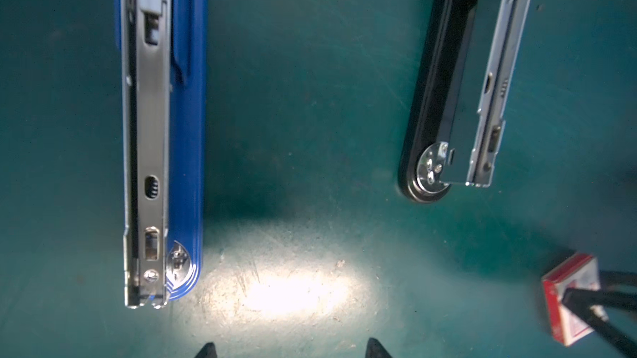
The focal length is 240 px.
Setting something down next to the blue stapler seen at (181, 126) but not between the blue stapler seen at (181, 126) and the black stapler seen at (434, 100), which side of the blue stapler seen at (181, 126) should it go, right or left? Answer: left
Which side border of the image, left or right, has more space between it and the black stapler seen at (434, 100)? Answer: left
